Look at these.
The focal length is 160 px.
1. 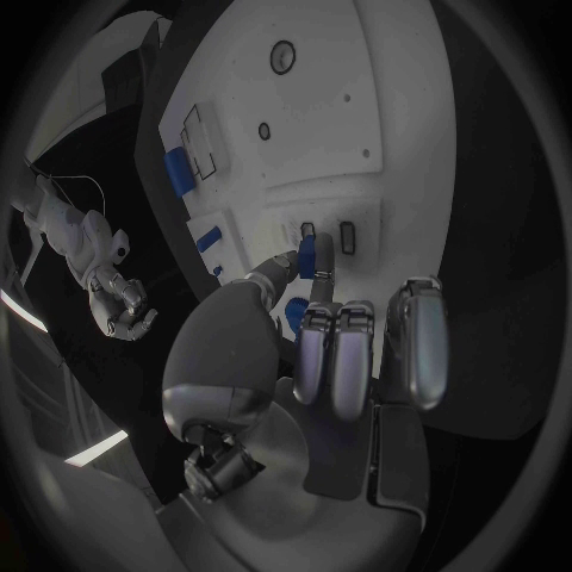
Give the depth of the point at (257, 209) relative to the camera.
18.0 cm
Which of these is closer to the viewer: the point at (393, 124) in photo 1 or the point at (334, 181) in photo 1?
the point at (393, 124) in photo 1
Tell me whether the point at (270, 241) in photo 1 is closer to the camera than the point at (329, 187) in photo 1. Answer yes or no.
no
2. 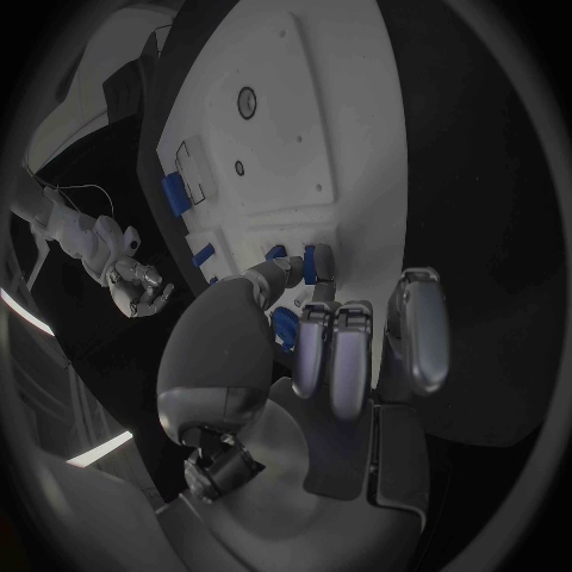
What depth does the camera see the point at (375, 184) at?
9.1 cm
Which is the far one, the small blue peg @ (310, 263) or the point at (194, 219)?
the point at (194, 219)
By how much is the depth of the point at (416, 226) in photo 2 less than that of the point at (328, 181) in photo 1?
2.7 cm
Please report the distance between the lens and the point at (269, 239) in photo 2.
17.0 cm
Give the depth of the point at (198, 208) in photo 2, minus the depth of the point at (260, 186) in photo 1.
9.6 cm
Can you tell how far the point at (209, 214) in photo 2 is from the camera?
23.7 cm
